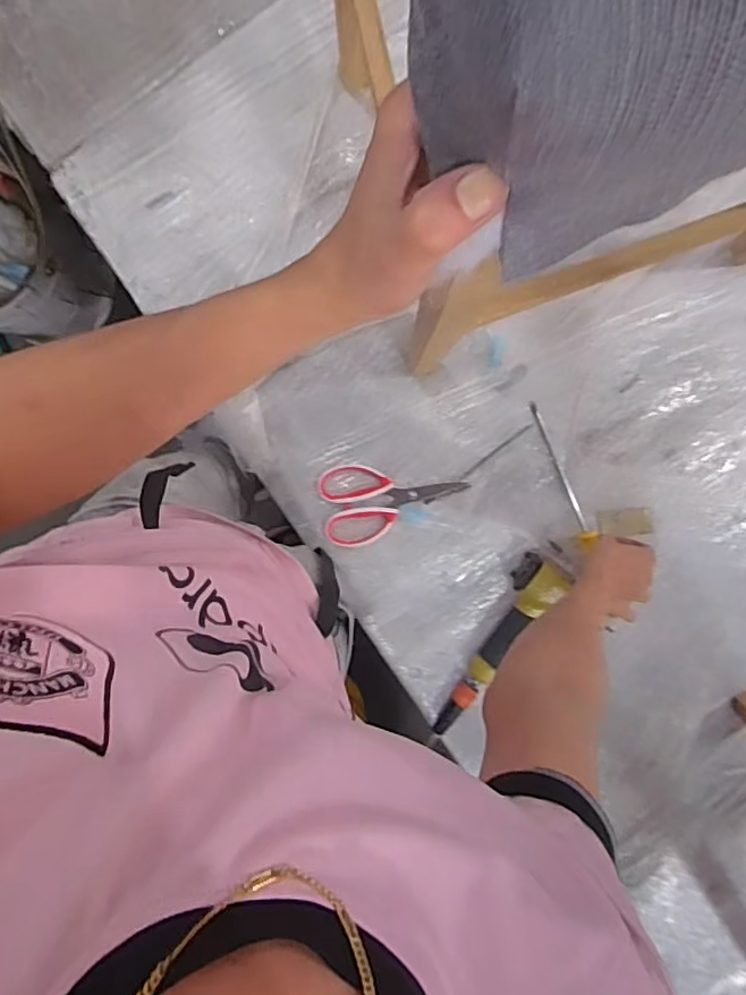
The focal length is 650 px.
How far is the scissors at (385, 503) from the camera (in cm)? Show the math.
Edge pixels: (328, 504), (467, 482)
True size across the view ≈ 17.8 cm
Apparent size = sqrt((467 - 328)^2 + (504 - 482)^2) = 141 px
Depth = focal length * true size / apparent size = 650 * 17.8 / 141 = 82.1 cm
